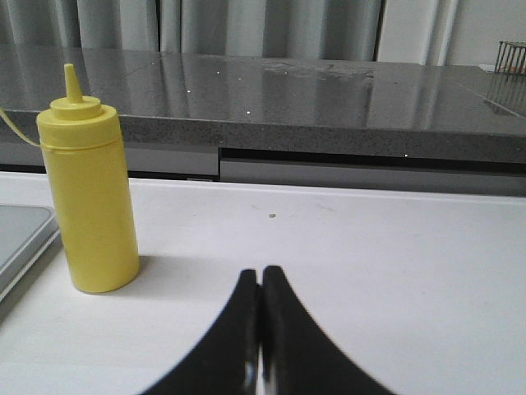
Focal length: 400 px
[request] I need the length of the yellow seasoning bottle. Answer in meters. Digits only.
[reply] 0.197
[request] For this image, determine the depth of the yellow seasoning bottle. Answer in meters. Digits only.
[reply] 0.306
